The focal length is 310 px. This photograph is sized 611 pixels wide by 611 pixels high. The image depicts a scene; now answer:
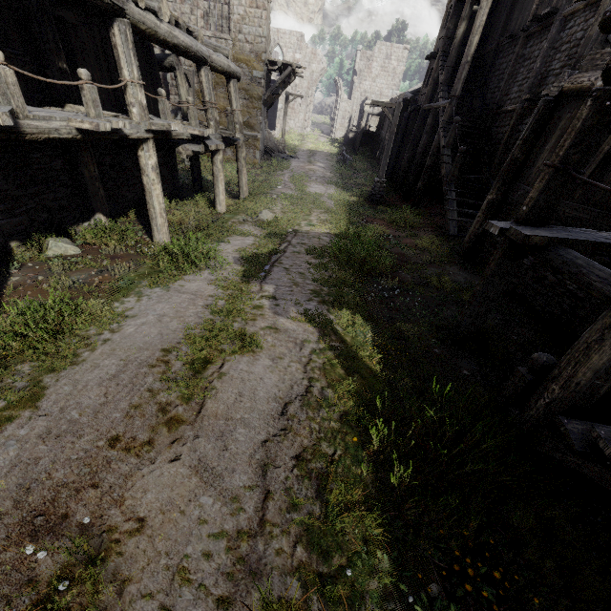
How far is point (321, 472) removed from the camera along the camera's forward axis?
3098 millimetres

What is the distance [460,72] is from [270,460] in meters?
18.1

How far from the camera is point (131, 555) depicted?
91.6 inches

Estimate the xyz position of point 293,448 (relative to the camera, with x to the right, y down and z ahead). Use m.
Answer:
(-0.13, 1.51, 3.23)

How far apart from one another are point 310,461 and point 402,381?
200cm

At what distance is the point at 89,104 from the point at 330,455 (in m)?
7.20

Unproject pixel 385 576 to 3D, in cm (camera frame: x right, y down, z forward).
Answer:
(65, 221, 250)

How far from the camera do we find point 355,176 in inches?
951

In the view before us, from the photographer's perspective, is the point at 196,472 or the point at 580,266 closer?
the point at 196,472

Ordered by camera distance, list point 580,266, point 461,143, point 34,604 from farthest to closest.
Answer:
point 461,143 → point 580,266 → point 34,604

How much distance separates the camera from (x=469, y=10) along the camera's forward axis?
1475 cm

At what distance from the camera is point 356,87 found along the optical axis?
3972cm

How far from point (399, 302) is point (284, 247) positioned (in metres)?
3.71

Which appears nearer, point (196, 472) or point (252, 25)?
point (196, 472)

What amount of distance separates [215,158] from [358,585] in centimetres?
1208

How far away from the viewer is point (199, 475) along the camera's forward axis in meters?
2.88

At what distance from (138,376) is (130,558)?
1.95 meters

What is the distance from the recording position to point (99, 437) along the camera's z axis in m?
3.07

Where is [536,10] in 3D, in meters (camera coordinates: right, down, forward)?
(9.68, -12.36, 12.82)

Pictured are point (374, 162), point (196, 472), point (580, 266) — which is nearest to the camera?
point (196, 472)

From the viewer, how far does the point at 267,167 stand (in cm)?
2148

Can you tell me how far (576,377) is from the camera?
3.28 meters

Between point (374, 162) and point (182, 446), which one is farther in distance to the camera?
point (374, 162)
